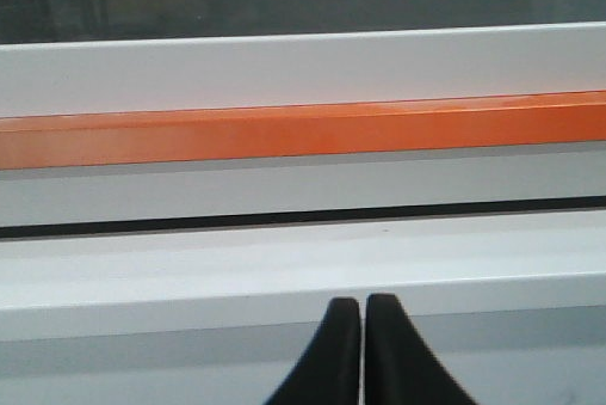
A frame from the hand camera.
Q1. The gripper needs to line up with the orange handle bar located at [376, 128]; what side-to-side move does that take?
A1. 1.1 centimeters to the right.

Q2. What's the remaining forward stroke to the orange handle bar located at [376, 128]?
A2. 19.0 centimeters.

